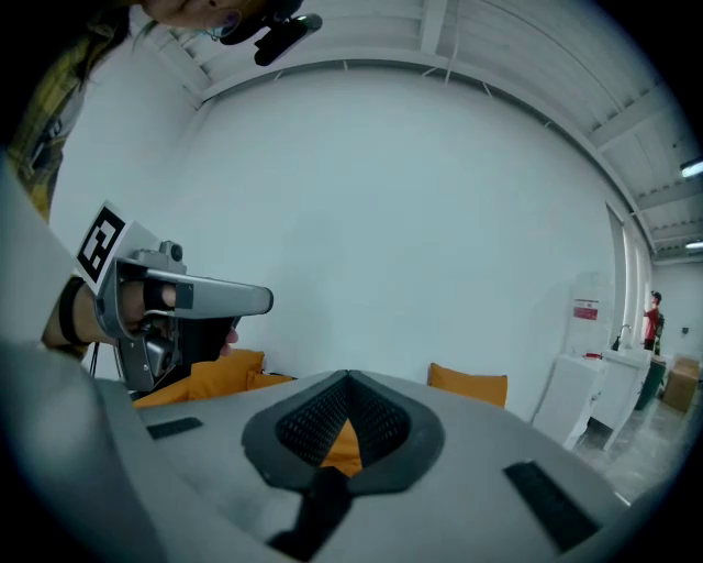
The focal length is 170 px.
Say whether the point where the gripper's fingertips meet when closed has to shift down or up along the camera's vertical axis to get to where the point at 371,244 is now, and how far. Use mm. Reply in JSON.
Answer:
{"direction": "up", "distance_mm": 211}

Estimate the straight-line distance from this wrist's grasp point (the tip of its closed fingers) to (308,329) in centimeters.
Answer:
59.1

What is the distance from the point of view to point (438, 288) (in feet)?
2.024

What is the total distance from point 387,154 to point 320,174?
1.049 ft

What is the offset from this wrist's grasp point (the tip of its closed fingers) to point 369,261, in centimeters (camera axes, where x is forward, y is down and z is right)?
(53.3, -14.5, 7.4)

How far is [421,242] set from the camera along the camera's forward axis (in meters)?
0.623

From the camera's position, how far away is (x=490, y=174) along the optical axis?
590 millimetres

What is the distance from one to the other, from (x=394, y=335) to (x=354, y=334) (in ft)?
0.531

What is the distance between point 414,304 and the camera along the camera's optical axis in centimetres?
62.5

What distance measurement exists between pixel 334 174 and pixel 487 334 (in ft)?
3.212

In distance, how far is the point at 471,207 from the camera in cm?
60.3

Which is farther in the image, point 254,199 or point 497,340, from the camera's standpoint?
point 254,199

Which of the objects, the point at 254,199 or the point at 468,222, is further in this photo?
the point at 254,199

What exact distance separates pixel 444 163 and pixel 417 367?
0.926 meters

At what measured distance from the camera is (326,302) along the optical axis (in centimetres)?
65.1

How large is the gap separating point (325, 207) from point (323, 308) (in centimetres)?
42.2

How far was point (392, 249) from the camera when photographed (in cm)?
63.3

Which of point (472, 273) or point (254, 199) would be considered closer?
point (472, 273)

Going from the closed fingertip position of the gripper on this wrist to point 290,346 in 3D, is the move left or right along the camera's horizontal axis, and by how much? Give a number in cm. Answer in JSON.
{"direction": "left", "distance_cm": 25.9}

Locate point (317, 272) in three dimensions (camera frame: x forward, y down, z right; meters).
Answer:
(0.655, -0.051, -0.139)

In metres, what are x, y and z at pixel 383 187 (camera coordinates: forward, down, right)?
(0.635, -0.412, 0.133)

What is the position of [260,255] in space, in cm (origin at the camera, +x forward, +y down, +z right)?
(67.6, -13.0, -40.9)

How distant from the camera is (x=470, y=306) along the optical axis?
60.4 centimetres

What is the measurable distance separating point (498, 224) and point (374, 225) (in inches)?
23.13

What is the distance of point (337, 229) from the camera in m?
0.650
